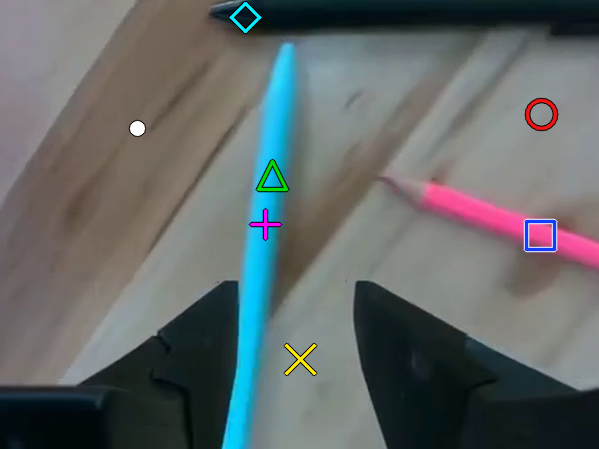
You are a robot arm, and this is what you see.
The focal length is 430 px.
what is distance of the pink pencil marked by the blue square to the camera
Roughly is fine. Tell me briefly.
Its depth is about 6 inches.
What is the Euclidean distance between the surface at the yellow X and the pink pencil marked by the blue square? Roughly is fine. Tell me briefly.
roughly 4 inches
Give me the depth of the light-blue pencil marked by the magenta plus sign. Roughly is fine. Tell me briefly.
The camera is 5 inches from the light-blue pencil marked by the magenta plus sign.
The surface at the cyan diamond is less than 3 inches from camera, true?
No
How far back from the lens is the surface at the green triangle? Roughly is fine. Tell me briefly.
It's about 5 inches away.
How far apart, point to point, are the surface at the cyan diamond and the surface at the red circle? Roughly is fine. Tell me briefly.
My estimate is 4 inches.
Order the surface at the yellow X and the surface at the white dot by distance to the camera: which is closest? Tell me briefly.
It looks like the surface at the white dot is nearer.
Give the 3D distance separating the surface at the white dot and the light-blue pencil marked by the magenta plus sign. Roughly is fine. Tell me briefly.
Just about 2 inches.
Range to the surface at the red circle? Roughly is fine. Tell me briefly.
Its depth is about 6 inches.
